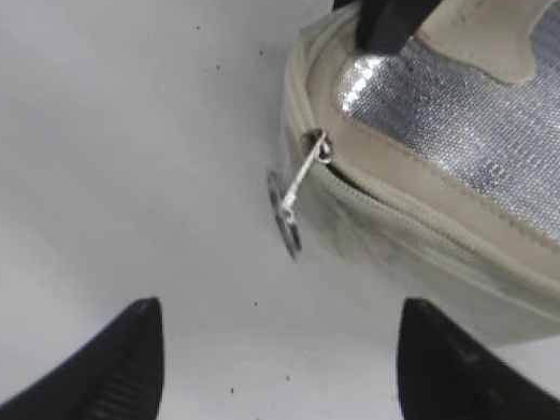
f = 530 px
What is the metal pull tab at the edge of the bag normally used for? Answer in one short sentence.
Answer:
It is gripped to open and close the zipper.
Compute the depth of the zipper located at (428, 233) in camera coordinates. In millimetres, please. Number only.
Answer:
157
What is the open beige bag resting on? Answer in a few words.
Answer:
a pale, speckled surface
How far does the camera sit from the point at (201, 235)? In millimetres, please. Number only.
Answer:
294
I'd like the distance from the camera to the point at (55, 27). In millimetres, please. Number only.
Answer:
329
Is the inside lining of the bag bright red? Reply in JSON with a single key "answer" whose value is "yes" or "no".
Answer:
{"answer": "no"}
Depth-wise, which is further back, the point at (507, 129) or the point at (269, 397)?
Answer:
point at (269, 397)
